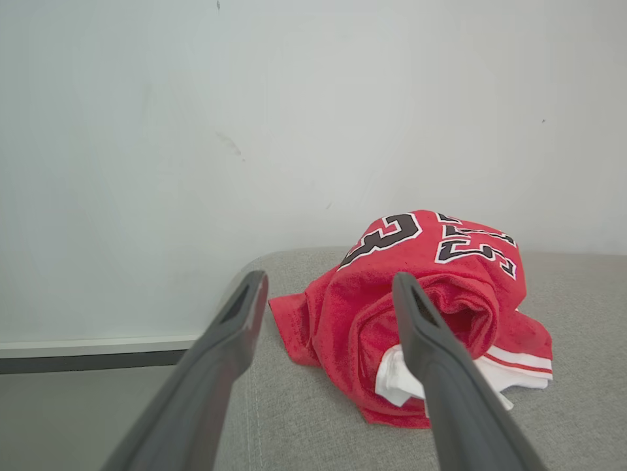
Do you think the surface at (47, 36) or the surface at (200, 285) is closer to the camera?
surface at (47, 36)
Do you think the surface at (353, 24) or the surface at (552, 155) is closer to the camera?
surface at (353, 24)
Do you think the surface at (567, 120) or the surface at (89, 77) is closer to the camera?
surface at (89, 77)
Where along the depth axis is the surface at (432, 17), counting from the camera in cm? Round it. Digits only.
44
